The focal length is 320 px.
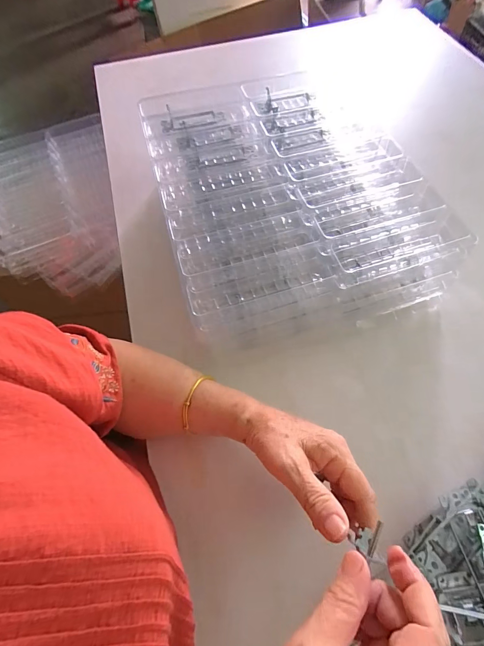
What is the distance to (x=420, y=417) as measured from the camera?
0.376m

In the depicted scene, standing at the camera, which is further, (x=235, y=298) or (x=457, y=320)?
(x=457, y=320)

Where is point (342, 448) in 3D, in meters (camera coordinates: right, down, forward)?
(0.089, 0.110, 0.269)

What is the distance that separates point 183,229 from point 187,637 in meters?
0.410

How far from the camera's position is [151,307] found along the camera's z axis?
0.483 meters

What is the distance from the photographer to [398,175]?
16.56 inches

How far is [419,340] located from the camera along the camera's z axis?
416 mm

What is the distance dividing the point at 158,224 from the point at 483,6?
212.8cm

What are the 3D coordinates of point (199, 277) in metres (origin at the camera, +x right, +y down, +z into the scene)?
(-0.049, -0.055, 0.385)

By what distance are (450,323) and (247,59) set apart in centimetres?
93.1

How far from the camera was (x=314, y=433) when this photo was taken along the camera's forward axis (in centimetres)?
28.0

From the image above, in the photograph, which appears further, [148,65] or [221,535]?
[148,65]

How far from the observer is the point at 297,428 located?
0.286 metres

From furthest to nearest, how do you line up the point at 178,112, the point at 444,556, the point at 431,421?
the point at 178,112 > the point at 431,421 > the point at 444,556

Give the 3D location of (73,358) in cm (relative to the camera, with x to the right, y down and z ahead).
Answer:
(-14.7, 3.1, 29.6)

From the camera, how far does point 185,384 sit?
0.349 metres

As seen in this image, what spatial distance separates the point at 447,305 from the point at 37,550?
1.626 ft

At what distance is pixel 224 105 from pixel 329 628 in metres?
0.637

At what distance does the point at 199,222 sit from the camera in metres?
0.428

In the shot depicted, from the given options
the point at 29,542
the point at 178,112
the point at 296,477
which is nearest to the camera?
the point at 29,542

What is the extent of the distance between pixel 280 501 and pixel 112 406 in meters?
0.204

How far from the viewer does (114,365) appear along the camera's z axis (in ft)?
1.169

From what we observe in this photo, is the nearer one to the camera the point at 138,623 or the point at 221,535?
the point at 138,623
